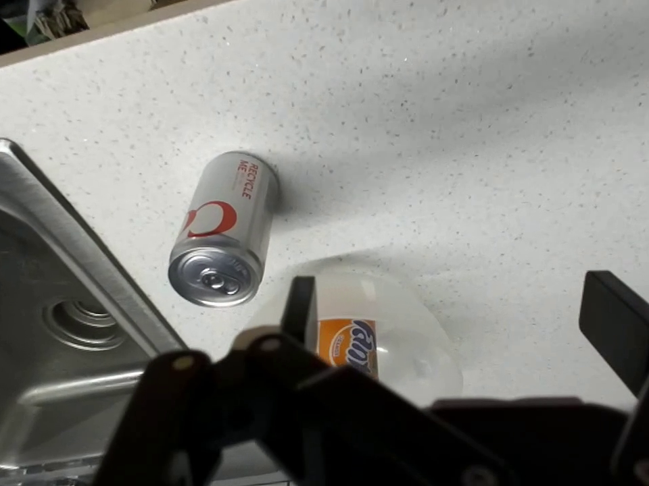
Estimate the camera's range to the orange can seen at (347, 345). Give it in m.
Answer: 0.424
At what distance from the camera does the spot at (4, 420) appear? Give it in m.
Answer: 0.747
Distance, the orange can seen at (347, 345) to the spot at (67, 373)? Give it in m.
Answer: 0.543
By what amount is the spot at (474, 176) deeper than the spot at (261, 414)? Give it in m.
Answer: 0.259
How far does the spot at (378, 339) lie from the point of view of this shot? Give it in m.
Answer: 0.495
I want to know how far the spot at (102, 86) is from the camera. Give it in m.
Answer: 0.336
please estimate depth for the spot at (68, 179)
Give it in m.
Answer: 0.386
